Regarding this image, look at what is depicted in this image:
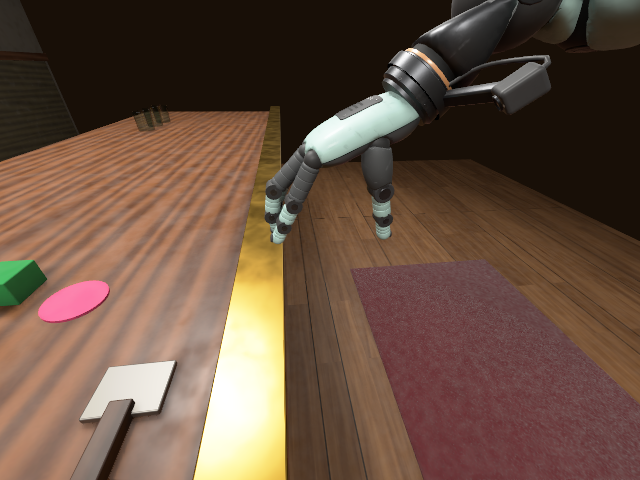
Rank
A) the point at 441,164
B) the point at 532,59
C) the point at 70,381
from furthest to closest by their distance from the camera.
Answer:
the point at 441,164 → the point at 70,381 → the point at 532,59

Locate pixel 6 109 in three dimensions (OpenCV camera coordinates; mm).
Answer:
(-2433, -1013, 2081)

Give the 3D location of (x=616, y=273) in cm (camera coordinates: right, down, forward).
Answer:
(217.7, 24.6, 196.9)

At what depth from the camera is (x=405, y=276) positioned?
189.1 cm

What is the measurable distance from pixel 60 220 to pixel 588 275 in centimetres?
287.4

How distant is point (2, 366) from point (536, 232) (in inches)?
125.33

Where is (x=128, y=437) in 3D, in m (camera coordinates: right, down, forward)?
(-0.177, 0.182, 0.247)

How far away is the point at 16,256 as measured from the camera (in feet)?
1.559

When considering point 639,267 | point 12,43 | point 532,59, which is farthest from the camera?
point 12,43

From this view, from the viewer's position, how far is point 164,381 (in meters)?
0.284

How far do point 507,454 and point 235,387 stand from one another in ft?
4.261

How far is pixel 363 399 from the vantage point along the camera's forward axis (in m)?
1.193

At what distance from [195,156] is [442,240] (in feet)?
6.665

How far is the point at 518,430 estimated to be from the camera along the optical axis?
109.2 cm

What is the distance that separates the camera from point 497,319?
5.174 feet

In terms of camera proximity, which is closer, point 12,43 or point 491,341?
point 491,341

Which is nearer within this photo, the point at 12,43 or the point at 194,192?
the point at 194,192

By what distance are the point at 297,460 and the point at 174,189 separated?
3.446 ft

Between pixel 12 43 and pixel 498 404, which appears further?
pixel 12 43

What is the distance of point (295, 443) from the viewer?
105.0 centimetres

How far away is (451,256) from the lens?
211.7cm

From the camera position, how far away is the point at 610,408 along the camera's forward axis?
116.9cm

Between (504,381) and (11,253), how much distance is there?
1746mm
